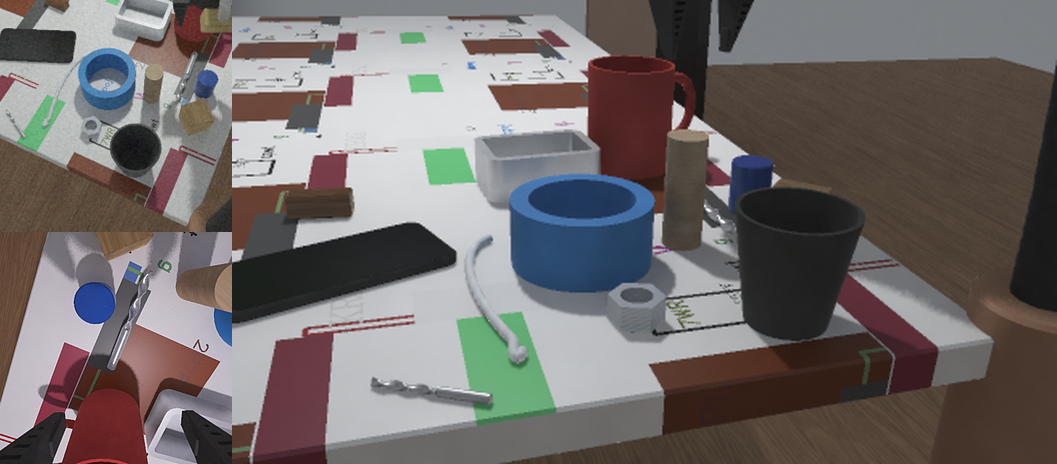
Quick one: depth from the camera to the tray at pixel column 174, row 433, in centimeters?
~25.4 centimeters
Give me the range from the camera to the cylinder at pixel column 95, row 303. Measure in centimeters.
~15.9 centimeters
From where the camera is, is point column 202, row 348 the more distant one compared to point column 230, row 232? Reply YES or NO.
YES
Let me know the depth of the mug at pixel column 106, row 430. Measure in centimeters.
~16.9 centimeters
